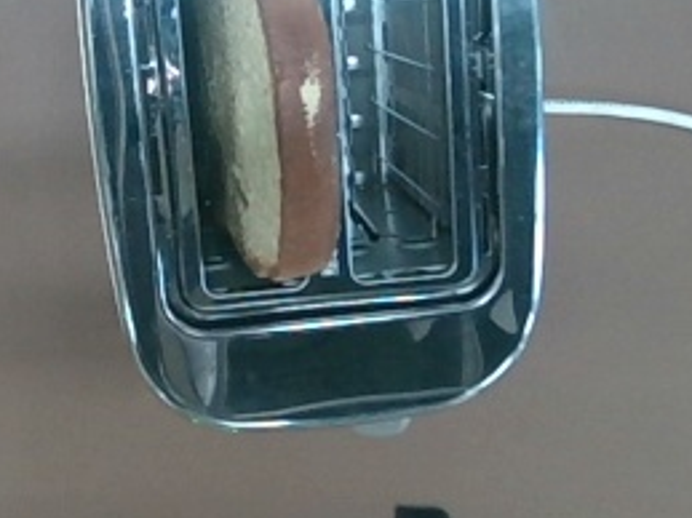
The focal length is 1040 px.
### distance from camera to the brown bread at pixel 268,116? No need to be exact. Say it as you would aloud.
Twelve inches.

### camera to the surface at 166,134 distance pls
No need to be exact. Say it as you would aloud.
Fourteen inches.

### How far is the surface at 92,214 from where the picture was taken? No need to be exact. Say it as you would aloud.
Twenty-one inches.

